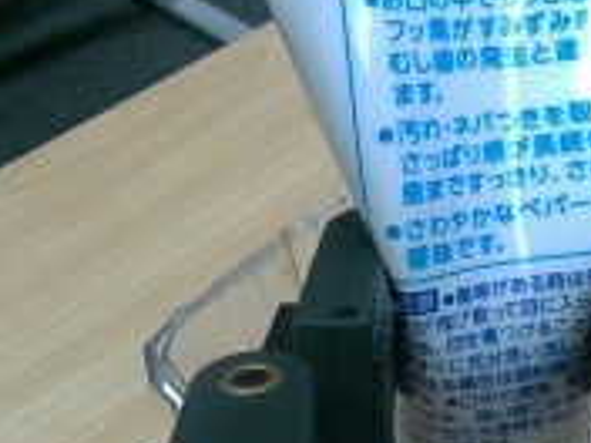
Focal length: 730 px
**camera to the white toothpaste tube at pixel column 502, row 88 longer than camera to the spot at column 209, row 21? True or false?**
false

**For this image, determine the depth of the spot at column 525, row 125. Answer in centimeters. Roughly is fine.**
8 cm

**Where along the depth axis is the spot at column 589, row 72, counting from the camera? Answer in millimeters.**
80 mm

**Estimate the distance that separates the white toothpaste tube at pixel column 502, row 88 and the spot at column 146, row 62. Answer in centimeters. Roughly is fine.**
163 cm

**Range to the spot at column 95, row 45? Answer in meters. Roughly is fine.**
1.73 m

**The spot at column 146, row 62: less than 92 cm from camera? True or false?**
false

